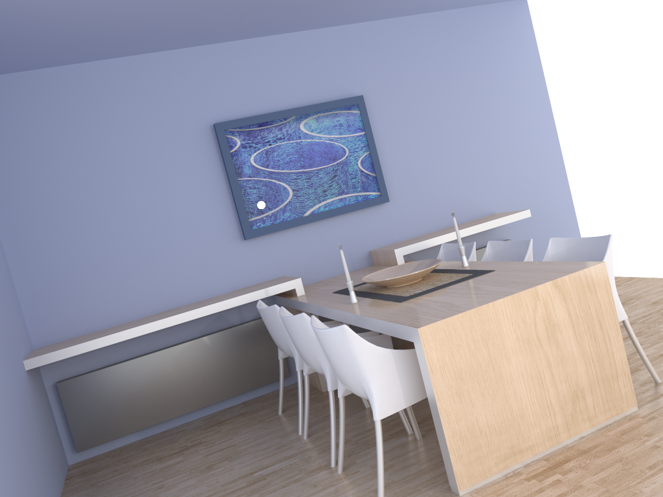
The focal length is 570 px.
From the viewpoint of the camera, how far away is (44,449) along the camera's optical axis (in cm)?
340

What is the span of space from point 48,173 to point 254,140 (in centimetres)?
146

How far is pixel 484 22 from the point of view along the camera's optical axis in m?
5.21

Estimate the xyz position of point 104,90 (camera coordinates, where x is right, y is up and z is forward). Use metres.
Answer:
(-1.62, 1.13, 4.10)

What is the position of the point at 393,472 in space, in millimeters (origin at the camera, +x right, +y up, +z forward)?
(290, -1049, 2692)

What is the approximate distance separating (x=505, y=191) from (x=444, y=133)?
2.63ft

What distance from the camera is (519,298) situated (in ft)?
8.08

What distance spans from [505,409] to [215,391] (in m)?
2.44

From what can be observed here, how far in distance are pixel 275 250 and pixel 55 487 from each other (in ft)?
7.04

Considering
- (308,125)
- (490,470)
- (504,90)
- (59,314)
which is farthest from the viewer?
(504,90)

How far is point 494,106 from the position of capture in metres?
5.23

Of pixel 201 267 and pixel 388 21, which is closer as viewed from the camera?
pixel 201 267

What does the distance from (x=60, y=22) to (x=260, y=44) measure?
5.18 feet

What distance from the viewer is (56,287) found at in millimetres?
3970

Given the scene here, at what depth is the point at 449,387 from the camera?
234 centimetres

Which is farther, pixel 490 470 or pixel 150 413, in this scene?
pixel 150 413

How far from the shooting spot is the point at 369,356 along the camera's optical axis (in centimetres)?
239

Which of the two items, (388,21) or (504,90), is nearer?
(388,21)

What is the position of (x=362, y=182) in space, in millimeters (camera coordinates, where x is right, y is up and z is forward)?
(251, 542, 4692)

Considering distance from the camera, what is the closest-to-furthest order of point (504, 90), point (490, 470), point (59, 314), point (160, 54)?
point (490, 470) < point (59, 314) < point (160, 54) < point (504, 90)

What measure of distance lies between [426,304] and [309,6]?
251cm

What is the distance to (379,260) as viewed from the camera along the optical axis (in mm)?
4643

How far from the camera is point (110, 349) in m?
4.08
